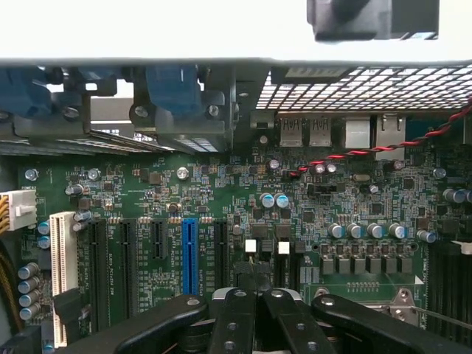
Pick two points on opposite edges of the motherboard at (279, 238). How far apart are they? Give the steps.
Actual size ≈ 29.7 cm
Endpoints: (22, 253), (458, 228)
Size in pixels = √((458 − 22)² + (253 − 228)²) = 437 px
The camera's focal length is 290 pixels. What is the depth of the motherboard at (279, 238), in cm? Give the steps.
Distance = focal length × actual size / size in pixels = 290 × 29.7 / 437 = 19.7 cm
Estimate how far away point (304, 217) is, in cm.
19.6
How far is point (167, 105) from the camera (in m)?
0.075
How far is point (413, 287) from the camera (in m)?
0.199
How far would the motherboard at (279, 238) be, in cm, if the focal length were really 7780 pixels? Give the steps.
Distance = focal length × actual size / size in pixels = 7780 × 29.7 / 437 = 528.8 cm
